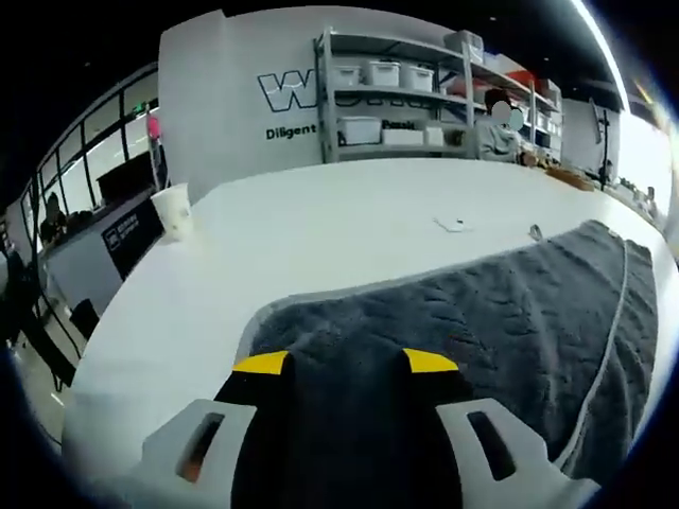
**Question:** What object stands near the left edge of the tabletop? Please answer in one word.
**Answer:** Cup

**Question:** how far is the surface at <379, 196> from the surface at <303, 136> in real life
(in centimetres) Roughly is fine.
**Answer:** 213 centimetres

**Question:** Quick one: the glossy white table at <318, 228> or the surface at <414, 89>, which is farther out from the camera?
**Answer:** the surface at <414, 89>

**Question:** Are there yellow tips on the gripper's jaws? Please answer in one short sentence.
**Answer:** Yes, the gripper's jaws have yellow tips.

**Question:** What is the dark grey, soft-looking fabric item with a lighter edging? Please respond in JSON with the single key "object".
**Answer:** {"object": "towel"}

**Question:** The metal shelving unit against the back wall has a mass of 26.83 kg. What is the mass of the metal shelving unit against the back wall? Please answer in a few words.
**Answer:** It is 26.83 kg.

